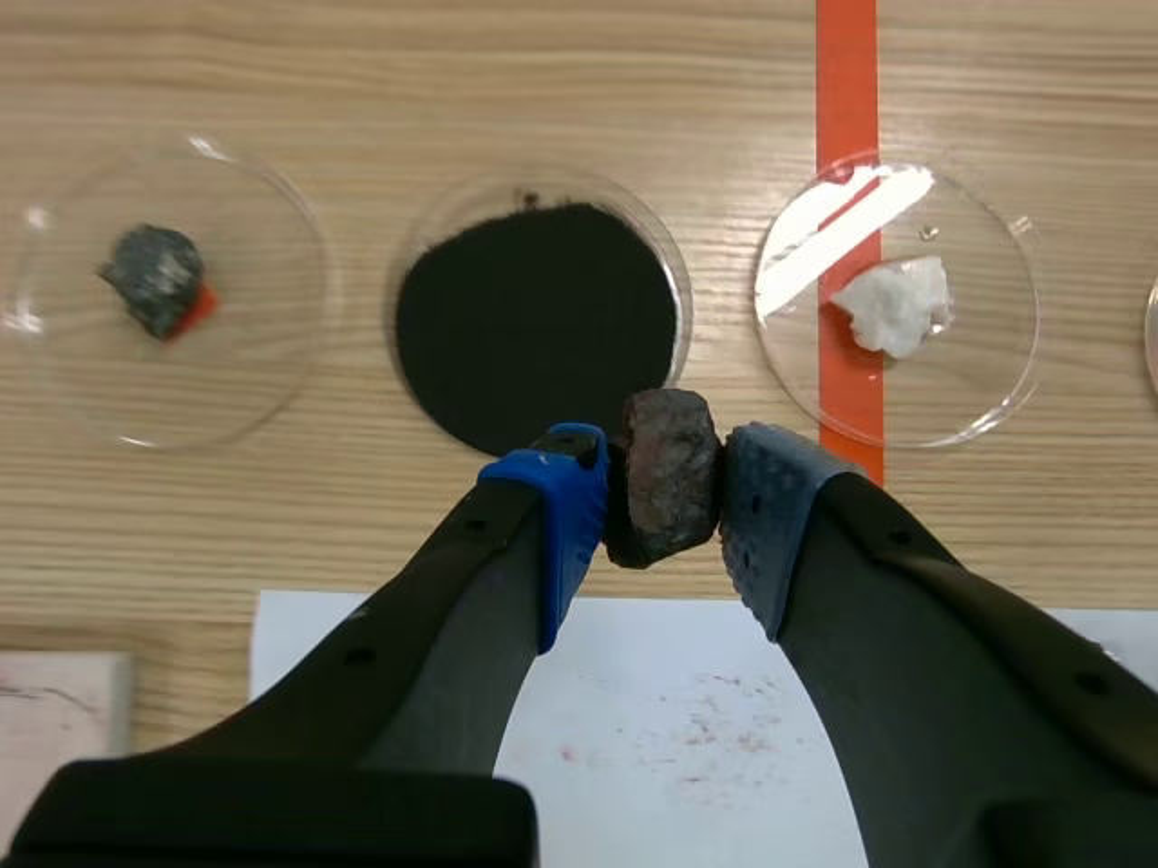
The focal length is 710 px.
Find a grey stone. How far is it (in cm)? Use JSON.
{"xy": [160, 273], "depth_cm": 19.0}
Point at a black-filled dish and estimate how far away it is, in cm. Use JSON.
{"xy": [534, 326], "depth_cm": 20.6}
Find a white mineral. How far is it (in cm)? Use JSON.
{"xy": [894, 302], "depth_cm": 20.4}
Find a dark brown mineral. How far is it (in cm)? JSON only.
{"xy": [666, 476], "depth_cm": 12.8}
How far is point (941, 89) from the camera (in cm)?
22.5
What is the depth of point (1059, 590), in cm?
21.1
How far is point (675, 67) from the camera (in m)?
0.221
